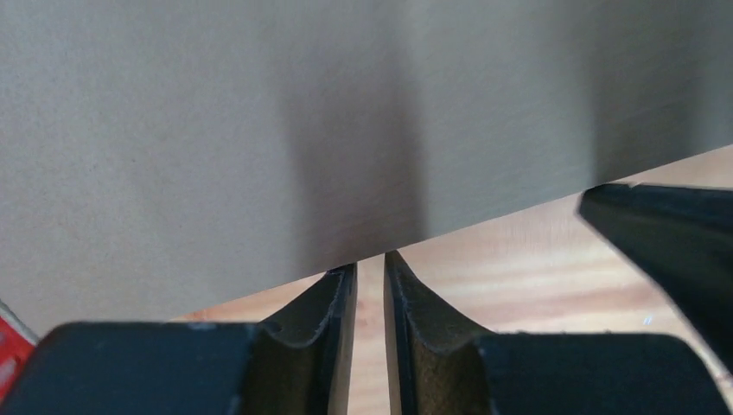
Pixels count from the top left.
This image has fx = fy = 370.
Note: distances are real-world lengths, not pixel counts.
point 541,305 to point 436,376 dist: 0.165 meters.
estimated 3D distance, point 710,335 to point 194,261: 0.136 meters.
range to point 296,305: 0.089 meters.
depth separation point 410,52 to point 541,305: 0.099 meters.
